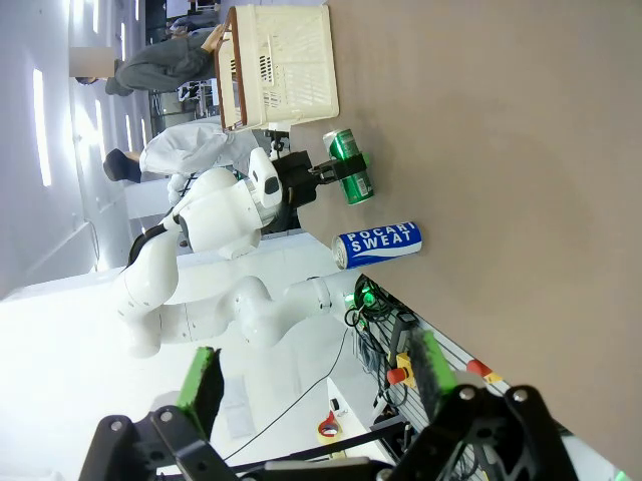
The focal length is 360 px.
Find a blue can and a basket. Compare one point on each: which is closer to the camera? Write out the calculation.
Blue can: at (371, 246), depth ≈ 50.9 cm
Basket: at (273, 52), depth ≈ 62.6 cm
Depths: 50.9 < 62.6
Closer to the camera: blue can
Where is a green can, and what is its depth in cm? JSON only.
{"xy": [339, 142], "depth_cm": 58.0}
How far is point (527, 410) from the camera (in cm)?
8.4
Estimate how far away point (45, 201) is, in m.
2.389
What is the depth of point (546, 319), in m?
0.331
